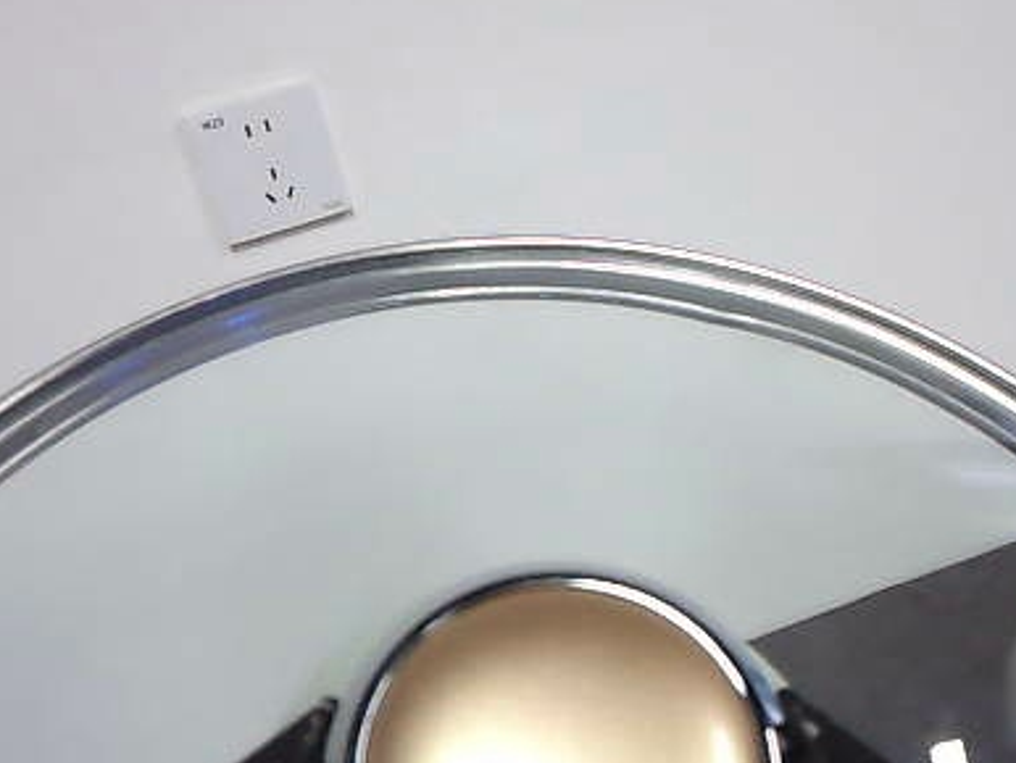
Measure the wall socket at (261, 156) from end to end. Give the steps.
Actual span ≈ 7.9 cm
Edge pixels: (242, 95), (286, 233)
Span in pixels = √((286 − 242)² + (233 − 95)²) = 145 px
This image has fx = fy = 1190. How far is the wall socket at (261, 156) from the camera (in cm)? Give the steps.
Distance from the camera = focal length × actual span ÷ span in pixels = 1190 × 7.9 ÷ 145 = 64.8 cm
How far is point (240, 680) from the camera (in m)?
0.792
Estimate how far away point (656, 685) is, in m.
0.107
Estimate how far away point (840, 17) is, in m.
0.858
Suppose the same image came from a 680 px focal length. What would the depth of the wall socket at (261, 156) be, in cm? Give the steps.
Distance from the camera = focal length × actual span ÷ span in pixels = 680 × 7.9 ÷ 145 = 37.0 cm
